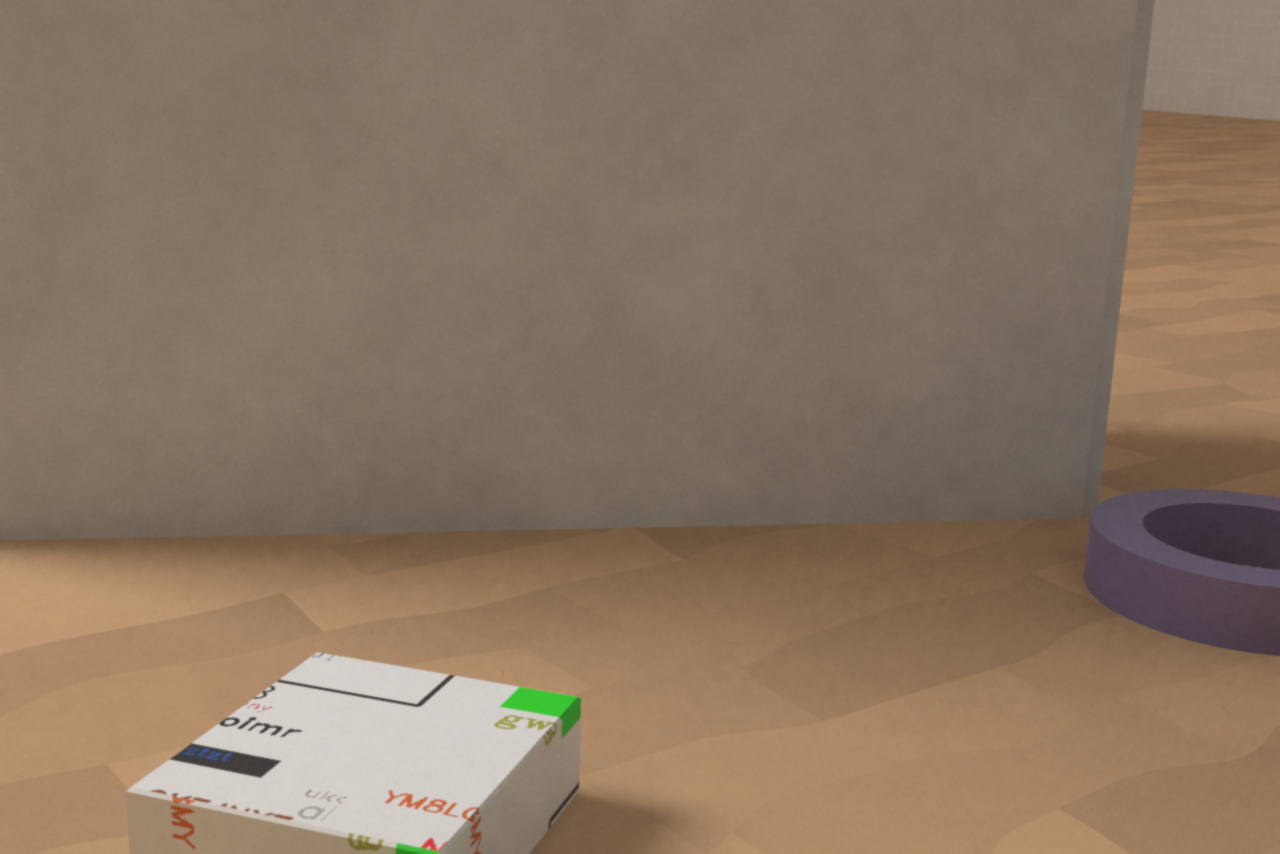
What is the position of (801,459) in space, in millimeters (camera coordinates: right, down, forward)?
(66, 13, 634)

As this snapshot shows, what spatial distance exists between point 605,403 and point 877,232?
0.415 feet

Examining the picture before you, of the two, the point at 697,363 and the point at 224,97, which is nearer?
the point at 224,97

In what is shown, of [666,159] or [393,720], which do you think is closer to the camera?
[393,720]

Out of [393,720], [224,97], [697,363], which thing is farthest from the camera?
[697,363]

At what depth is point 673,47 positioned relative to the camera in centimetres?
58.4

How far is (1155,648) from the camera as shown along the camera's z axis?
20.65 inches

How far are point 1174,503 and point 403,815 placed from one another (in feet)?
1.22

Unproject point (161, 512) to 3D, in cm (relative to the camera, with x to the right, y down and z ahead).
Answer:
(-18.3, 3.3, 59.9)

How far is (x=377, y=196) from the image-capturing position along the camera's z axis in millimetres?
581

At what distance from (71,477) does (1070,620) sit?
0.37m

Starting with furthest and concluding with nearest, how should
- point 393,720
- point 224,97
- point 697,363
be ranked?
point 697,363 > point 224,97 > point 393,720

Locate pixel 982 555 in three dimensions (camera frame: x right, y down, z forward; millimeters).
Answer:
(134, 50, 611)

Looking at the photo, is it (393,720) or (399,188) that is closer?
(393,720)

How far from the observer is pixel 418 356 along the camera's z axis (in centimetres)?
59.9

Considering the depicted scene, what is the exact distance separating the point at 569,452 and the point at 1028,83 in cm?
23.0

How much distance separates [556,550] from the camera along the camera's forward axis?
60.1cm

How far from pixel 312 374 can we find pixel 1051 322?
29.6 centimetres

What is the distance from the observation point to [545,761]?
386mm

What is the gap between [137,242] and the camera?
0.57 metres

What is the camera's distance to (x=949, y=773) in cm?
43.2

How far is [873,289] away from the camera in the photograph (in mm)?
620

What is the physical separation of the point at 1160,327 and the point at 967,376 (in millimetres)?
515
